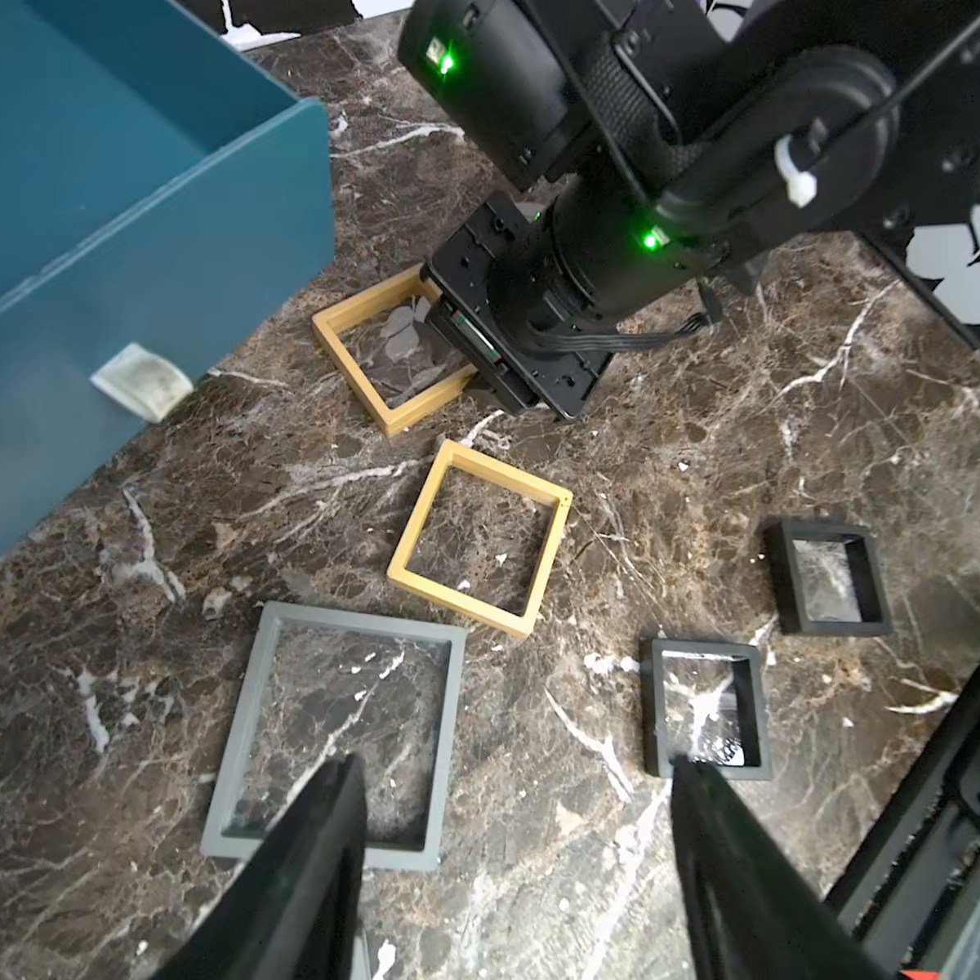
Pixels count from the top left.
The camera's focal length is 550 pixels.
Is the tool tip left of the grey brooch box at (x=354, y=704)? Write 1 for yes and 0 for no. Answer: 0
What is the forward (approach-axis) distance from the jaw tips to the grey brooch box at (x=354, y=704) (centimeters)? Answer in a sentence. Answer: To be level with the grey brooch box at (x=354, y=704), the gripper must still advance 15.4cm.
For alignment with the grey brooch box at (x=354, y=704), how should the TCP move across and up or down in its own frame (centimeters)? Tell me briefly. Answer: It's 9.5cm left and 15.3cm down.
